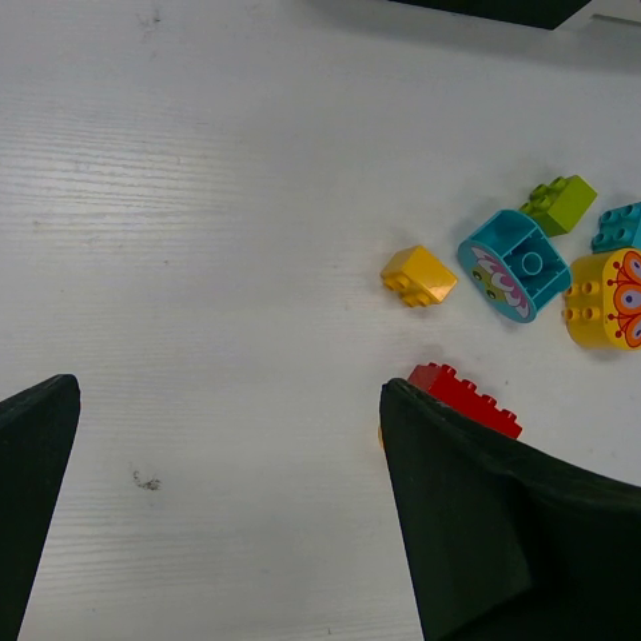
<question>Shove the orange-yellow lego at (x=414, y=273) away from the small green brick at (x=557, y=206): does it go left or right in this picture?</question>
<answer>left</answer>
<question>After a pan to centre the small green brick at (x=557, y=206) that goes twice as far as needed, on which side of centre does the small green brick at (x=557, y=206) end up, left or right?</question>
<answer>left</answer>
